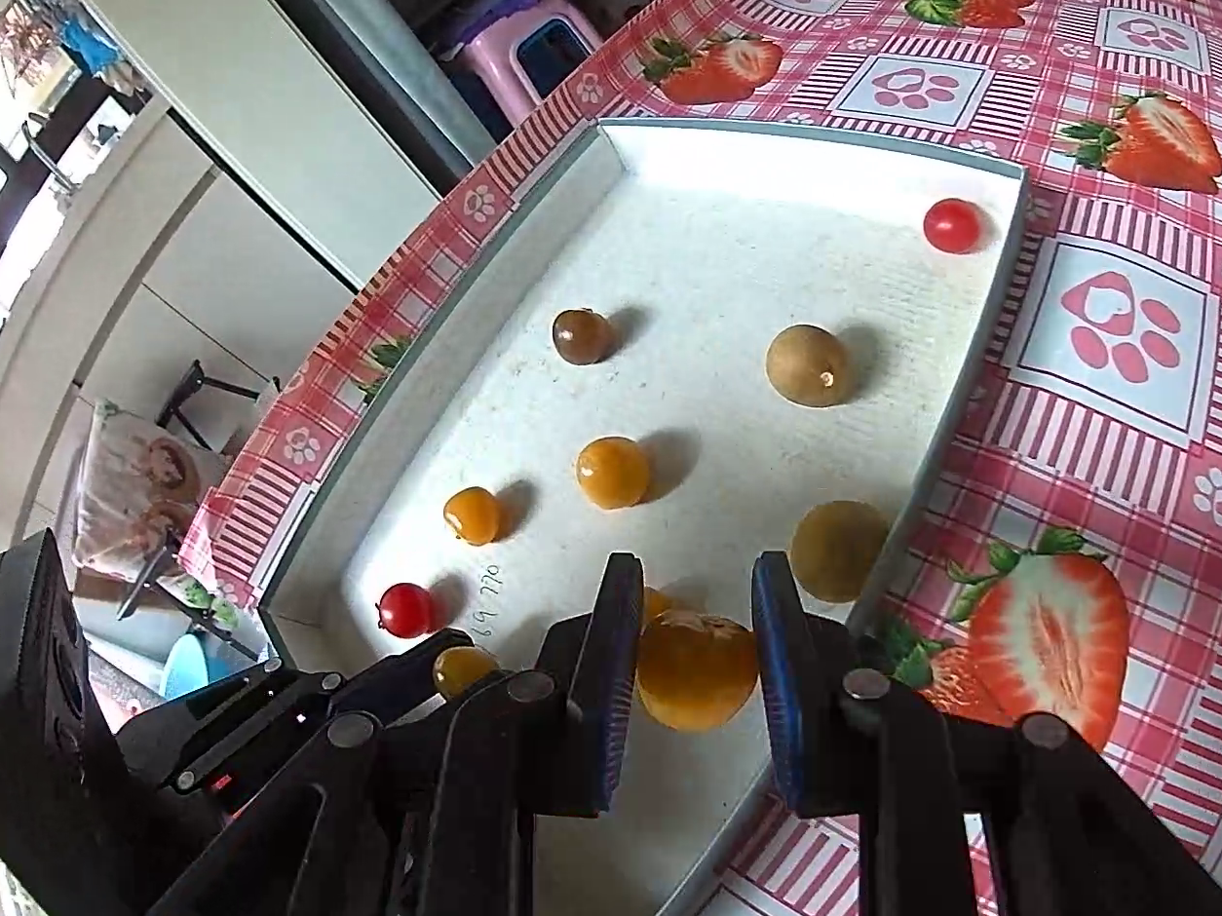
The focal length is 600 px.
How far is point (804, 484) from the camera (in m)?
0.180
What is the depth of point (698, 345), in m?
0.222
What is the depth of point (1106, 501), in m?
0.144
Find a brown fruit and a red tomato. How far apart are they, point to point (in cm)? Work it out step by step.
Brown fruit: pixel (808, 361), depth ≈ 17.5 cm
Red tomato: pixel (954, 224), depth ≈ 19.0 cm
Offset in the image plane ≈ 7.8 cm
Depth offset = 19.0 − 17.5 = 1.5 cm
Straight-line distance = √(offset in the image plane² + depth offset²) = √(7.8² + 1.5²) = 7.9 cm
